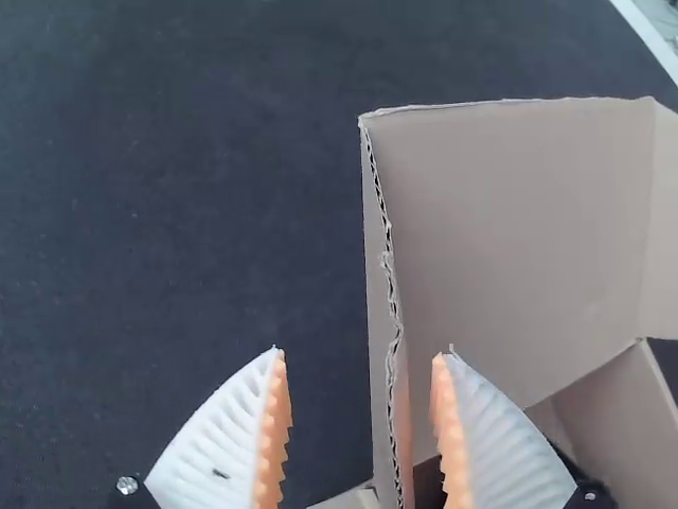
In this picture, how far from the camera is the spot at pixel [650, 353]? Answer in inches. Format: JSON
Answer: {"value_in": 10.4}
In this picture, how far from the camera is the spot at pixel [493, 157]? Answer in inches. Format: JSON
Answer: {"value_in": 6.9}
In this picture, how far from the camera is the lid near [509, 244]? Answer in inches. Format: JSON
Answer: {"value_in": 8.1}
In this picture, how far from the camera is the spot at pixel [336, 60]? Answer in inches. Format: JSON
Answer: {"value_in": 17.0}
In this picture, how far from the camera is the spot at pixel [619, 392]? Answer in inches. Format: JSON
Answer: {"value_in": 11.2}
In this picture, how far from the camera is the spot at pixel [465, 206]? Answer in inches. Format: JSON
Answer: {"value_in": 6.6}
